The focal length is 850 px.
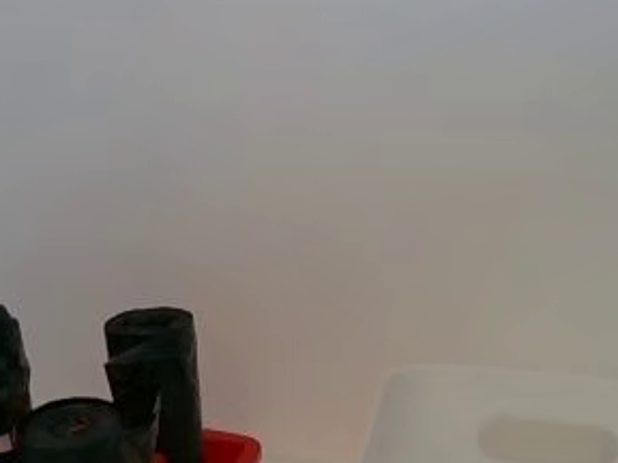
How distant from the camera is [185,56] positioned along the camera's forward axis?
21.49 inches

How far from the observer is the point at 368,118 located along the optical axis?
0.532 metres

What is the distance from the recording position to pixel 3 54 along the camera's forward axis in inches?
22.53

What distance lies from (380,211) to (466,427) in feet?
0.477

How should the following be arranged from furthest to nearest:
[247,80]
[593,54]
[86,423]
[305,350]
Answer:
[305,350] → [247,80] → [593,54] → [86,423]

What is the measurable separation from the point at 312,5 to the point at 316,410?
0.906 feet

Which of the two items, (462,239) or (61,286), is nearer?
(462,239)

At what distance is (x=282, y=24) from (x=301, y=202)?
11.1cm

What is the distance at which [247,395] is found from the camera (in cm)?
61.4

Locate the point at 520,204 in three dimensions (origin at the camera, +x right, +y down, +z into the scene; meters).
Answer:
(0.127, -0.015, 0.527)

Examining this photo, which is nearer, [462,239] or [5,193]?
[462,239]

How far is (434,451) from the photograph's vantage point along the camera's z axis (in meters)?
0.510

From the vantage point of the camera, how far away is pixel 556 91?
19.82 inches

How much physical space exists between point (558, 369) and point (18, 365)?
0.339 m

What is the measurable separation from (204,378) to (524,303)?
0.233 m

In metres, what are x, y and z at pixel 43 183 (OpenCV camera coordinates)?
(-0.189, -0.034, 0.596)

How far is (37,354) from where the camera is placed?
64.4cm

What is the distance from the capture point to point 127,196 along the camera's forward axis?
1.917 feet

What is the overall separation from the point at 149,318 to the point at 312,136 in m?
0.171

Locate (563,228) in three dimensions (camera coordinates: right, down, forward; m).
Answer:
(0.152, -0.001, 0.526)

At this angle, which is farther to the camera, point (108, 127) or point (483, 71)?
point (108, 127)

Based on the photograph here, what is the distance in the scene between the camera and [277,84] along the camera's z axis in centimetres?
53.8

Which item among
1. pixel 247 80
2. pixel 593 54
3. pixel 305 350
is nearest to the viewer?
pixel 593 54
